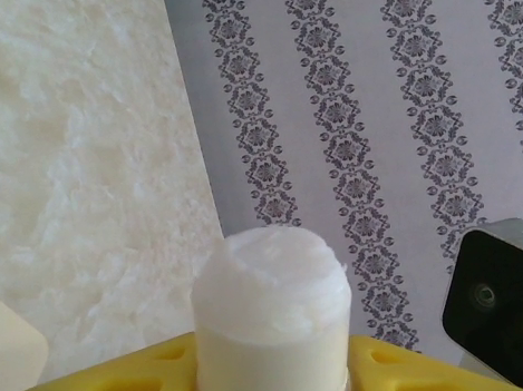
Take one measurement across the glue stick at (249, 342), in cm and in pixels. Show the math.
True size: about 2.2 cm
Edges: (196, 342), (347, 342)
Size in the image = 347 - 196 = 151 px
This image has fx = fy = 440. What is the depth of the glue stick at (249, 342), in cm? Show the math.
Distance from the camera = focal length * true size / size in the image = 440 * 2.2 / 151 = 6.4 cm
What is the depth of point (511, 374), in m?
0.129
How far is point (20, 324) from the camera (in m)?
0.278
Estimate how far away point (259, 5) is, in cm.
69.3
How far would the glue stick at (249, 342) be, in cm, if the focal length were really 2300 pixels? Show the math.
Distance from the camera = focal length * true size / size in the image = 2300 * 2.2 / 151 = 33.5 cm
